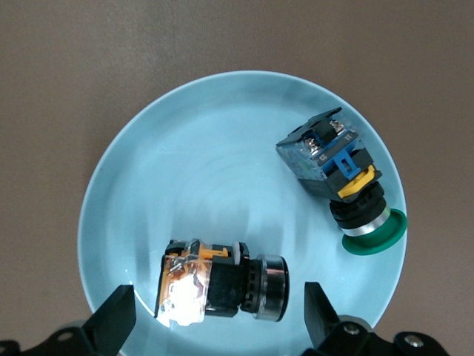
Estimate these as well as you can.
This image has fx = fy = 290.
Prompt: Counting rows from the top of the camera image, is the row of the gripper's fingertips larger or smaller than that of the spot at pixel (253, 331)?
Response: smaller

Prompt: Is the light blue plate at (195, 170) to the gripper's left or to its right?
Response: left

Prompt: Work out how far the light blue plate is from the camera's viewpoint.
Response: 17 cm

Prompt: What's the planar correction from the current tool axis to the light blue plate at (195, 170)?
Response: left 2 cm, up 7 cm

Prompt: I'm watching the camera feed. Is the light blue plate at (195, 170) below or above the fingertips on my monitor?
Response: above

